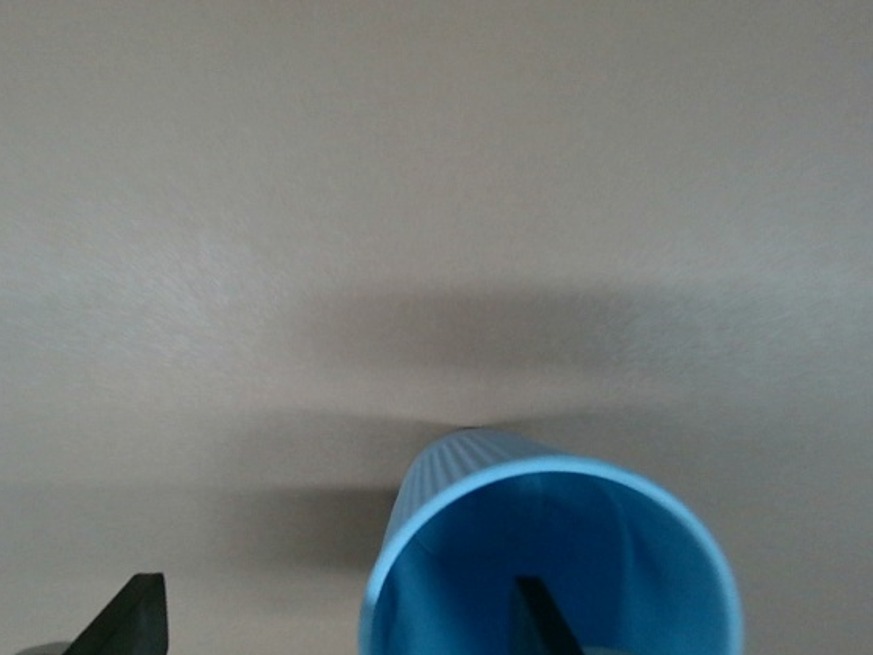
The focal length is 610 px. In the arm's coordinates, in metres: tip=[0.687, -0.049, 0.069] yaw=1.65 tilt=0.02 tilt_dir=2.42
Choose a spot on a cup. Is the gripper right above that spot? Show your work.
Cup: at (493, 509)
Going straight down, the gripper lands at: (346, 528)
Gap right in the image ≈ 0.057 m
Gap up in the image ≈ 0.008 m
Image right, in the arm's axes = (cos(yaw), sin(yaw)) = (cos(1.65), sin(1.65)) = (-0.079, 0.997)
Image up, in the arm's axes = (-sin(yaw), cos(yaw)) = (-0.997, -0.079)
Move = gap right × image right + gap up × image up = 0.057 × (-0.079, 0.997) + 0.008 × (-0.997, -0.079) = (-0.012, 0.056) m
Target = tip + move = (0.687, -0.049) + (-0.012, 0.056) = (0.675, 0.007) m
Length of the move = √((-0.012)² + 0.056²) = 0.057 m
Lined up (within 0.02 m)? 0.057 ≥ 0.02, so no
